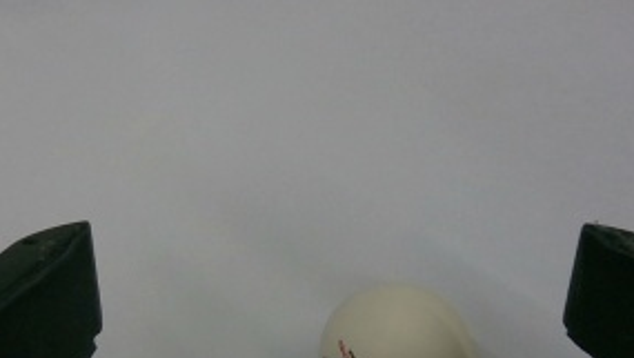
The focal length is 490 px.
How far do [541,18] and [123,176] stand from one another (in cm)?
22.6

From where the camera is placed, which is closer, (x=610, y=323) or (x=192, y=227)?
(x=610, y=323)

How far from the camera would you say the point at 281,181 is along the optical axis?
18.8 cm

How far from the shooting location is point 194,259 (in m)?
0.165

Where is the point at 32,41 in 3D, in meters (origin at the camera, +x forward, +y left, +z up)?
(0.242, 0.146, 0.070)

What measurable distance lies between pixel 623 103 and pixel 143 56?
0.735 feet

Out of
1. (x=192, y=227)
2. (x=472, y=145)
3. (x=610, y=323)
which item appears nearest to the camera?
(x=610, y=323)

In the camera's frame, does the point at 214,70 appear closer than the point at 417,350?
No

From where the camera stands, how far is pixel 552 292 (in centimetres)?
16.3

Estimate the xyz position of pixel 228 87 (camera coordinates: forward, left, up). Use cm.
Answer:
(22.4, 4.1, 4.2)

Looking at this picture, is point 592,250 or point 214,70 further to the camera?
point 214,70

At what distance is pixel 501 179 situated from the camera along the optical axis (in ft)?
0.636

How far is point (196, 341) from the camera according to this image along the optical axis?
0.146 metres

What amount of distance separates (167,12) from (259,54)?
6.4 cm

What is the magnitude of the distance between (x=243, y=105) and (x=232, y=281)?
0.087m

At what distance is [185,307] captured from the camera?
0.153 meters

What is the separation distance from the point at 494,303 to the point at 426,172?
0.058 metres

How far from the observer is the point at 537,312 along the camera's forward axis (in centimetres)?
15.8

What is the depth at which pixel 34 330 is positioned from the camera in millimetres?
63

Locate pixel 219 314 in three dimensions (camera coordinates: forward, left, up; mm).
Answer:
(152, 32, -44)

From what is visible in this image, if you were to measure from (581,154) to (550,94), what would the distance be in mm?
37

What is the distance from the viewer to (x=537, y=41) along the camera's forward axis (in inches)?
9.99

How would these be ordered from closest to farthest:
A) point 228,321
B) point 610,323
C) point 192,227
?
point 610,323
point 228,321
point 192,227
